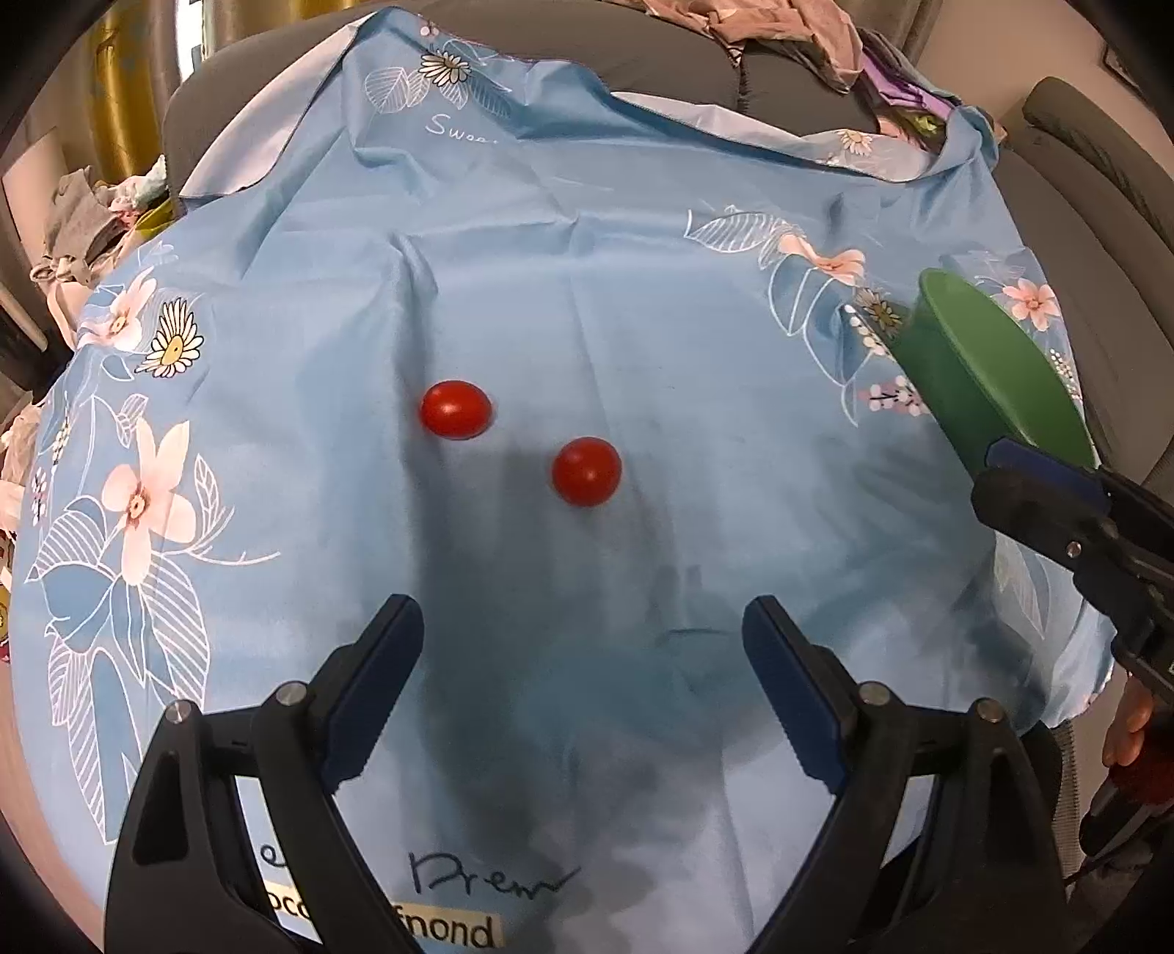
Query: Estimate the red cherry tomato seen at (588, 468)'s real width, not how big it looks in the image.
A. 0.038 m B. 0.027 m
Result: B
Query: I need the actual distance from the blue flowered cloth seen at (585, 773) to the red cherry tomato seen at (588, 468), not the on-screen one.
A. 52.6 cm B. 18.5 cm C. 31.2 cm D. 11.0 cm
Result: D
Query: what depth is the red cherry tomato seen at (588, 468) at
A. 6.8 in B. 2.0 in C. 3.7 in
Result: A
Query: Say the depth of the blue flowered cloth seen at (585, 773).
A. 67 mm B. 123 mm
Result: B
